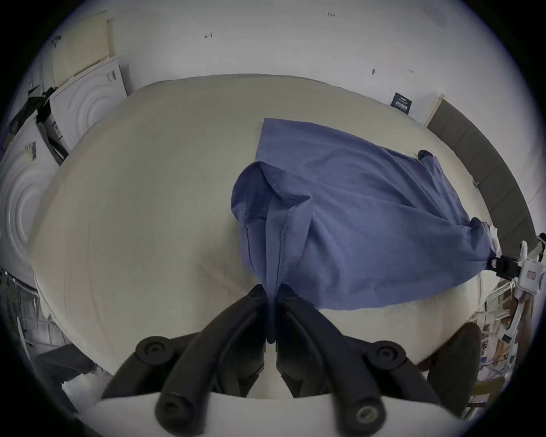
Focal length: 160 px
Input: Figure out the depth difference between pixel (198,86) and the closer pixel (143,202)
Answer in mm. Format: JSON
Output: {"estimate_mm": 294}
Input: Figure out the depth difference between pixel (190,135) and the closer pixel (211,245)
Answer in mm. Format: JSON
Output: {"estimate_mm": 96}
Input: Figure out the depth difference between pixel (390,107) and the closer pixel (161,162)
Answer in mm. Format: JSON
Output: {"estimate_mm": 454}
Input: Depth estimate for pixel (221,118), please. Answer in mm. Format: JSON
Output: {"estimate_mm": 305}
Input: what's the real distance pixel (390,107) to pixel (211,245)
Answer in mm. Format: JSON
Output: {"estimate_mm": 1198}
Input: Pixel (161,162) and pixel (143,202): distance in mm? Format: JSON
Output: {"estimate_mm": 83}
